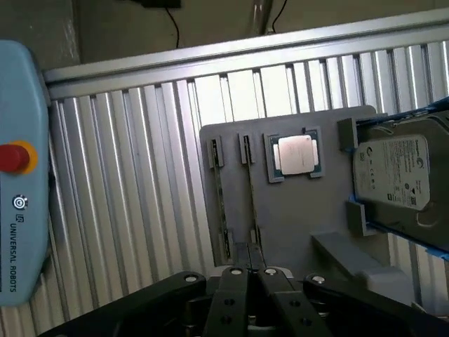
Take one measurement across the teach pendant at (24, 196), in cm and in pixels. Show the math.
True size ≈ 28.6 cm
Endpoints: (24, 46), (24, 302)
Size in pixels = 302 − 46 = 256 px
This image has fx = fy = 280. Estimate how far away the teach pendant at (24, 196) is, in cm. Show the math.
Distance from the camera = focal length × true size / size in pixels = 280 × 28.6 / 256 = 31.3 cm
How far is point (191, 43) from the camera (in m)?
1.139
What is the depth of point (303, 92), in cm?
32.8
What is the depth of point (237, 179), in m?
0.325
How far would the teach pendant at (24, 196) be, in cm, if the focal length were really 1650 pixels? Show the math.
Distance from the camera = focal length × true size / size in pixels = 1650 × 28.6 / 256 = 184.3 cm
